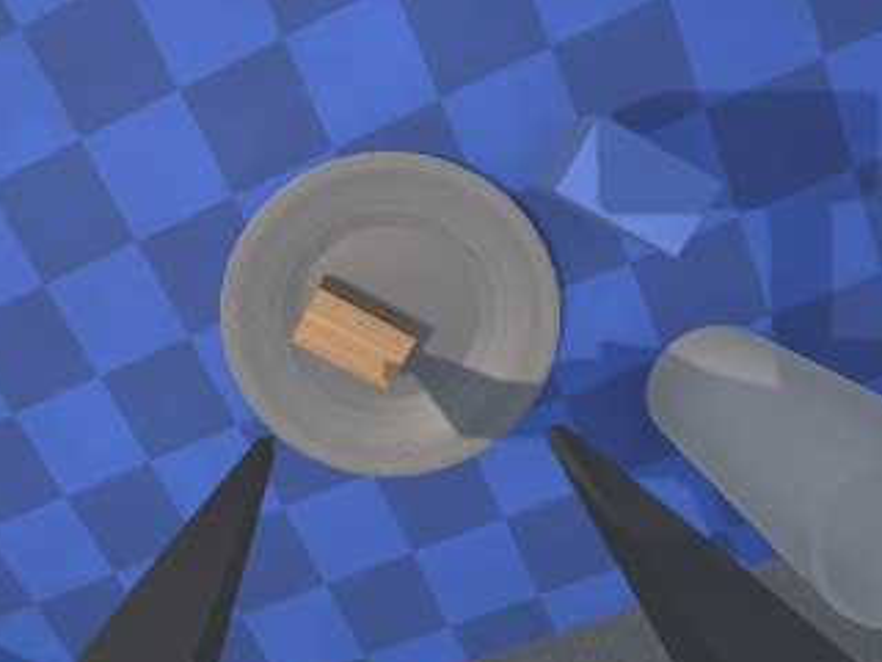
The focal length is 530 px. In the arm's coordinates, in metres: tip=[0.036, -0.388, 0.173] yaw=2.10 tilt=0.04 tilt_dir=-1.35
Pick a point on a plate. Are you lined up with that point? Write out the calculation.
Plate: at (414, 268)
Spot straight below the gripper: (403, 334)
Gap right in the image ≈ 0.006 m
Gap up in the image ≈ 0.024 m
Image right, in the arm's axes = (cos(yaw), sin(yaw)) = (cos(2.10), sin(2.10)) = (-0.505, 0.863)
Image up, in the arm's axes = (-sin(yaw), cos(yaw)) = (-0.863, -0.505)
Move = gap right × image right + gap up × image up = 0.006 × (-0.505, 0.863) + 0.024 × (-0.863, -0.505) = (-0.024, -0.007) m
Target = tip + move = (0.036, -0.388) + (-0.024, -0.007) = (0.012, -0.395) m
Length of the move = √((-0.024)² + (-0.007)²) = 0.025 m
Lined up (within 0.02 m)? 0.025 ≥ 0.02, so no
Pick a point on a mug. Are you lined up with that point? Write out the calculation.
Mug: at (822, 442)
Spot straight below the gripper: (403, 334)
Gap right in the image ≈ 0.137 m
Gap up in the image ≈ -0.019 m
Image right, in the arm's axes = (cos(yaw), sin(yaw)) = (cos(2.10), sin(2.10)) = (-0.505, 0.863)
Image up, in the arm's axes = (-sin(yaw), cos(yaw)) = (-0.863, -0.505)
Move = gap right × image right + gap up × image up = 0.137 × (-0.505, 0.863) + (-0.019) × (-0.863, -0.505) = (-0.053, 0.128) m
Target = tip + move = (0.036, -0.388) + (-0.053, 0.128) = (-0.017, -0.260) m
Length of the move = √((-0.053)² + 0.128²) = 0.139 m
Lined up (within 0.02 m)? 0.139 ≥ 0.02, so no
